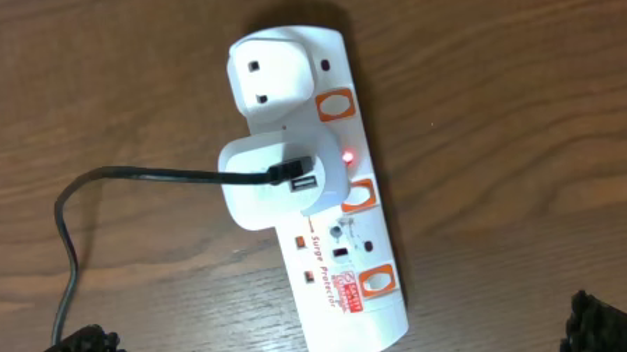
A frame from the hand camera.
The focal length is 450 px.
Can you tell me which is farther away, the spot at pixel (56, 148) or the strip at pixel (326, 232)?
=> the spot at pixel (56, 148)
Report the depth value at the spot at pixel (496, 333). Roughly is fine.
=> approximately 30 centimeters
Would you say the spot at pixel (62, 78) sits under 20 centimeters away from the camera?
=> no
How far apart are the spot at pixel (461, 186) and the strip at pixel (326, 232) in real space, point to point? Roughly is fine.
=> approximately 9 centimeters
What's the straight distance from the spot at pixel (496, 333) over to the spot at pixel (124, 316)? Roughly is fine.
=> approximately 26 centimeters
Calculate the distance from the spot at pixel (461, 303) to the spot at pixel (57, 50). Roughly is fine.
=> approximately 32 centimeters
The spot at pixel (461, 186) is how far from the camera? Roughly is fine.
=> approximately 29 centimeters
